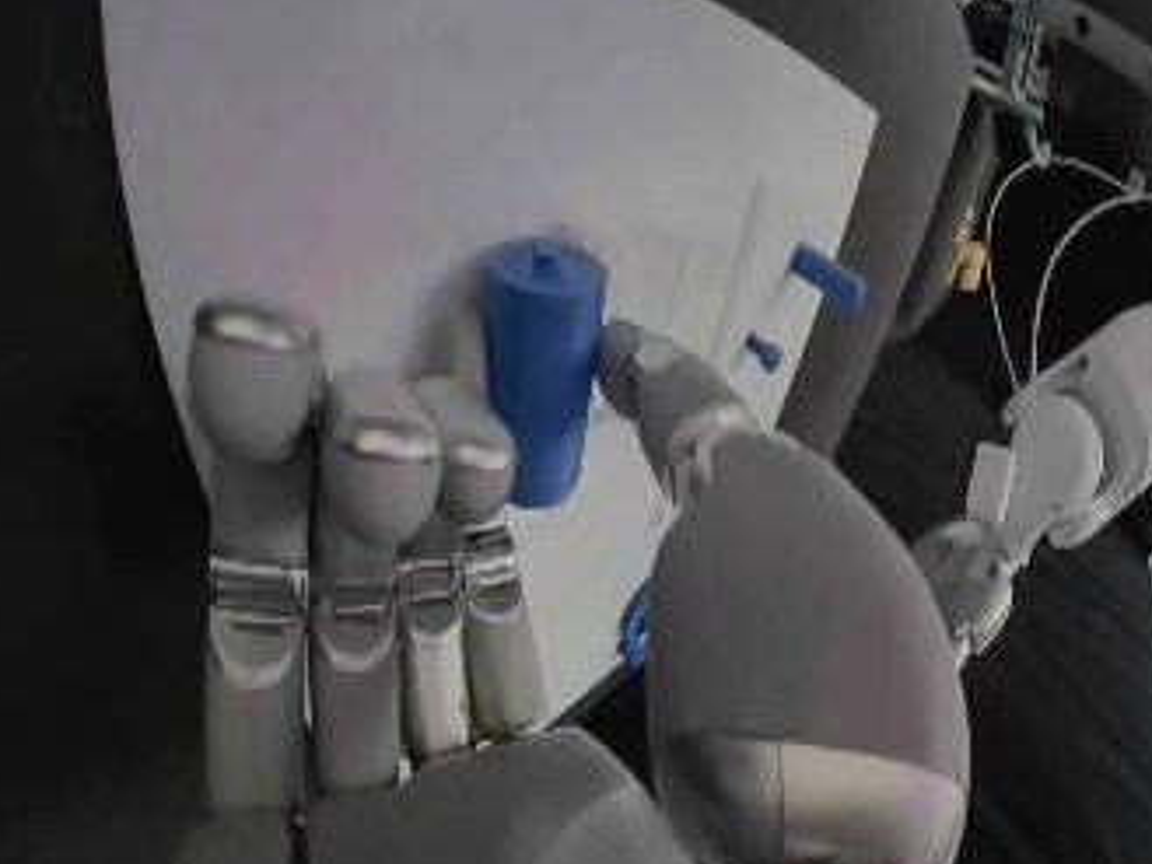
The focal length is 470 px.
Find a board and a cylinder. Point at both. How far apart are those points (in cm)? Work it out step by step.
Board: pixel (386, 85), depth: about 8.5 cm
Cylinder: pixel (537, 362), depth: about 11.5 cm
Difference in the image plane: about 5.5 cm
Depth difference = 11.5 - 8.5 = 3.0 cm
Distance = sqrt(difference in the image plane^2 + depth difference^2) = sqrt(5.5^2 + 3.0^2) = 6.3 cm
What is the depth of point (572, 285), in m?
0.109
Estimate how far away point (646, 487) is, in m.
0.248
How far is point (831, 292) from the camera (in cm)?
20.9
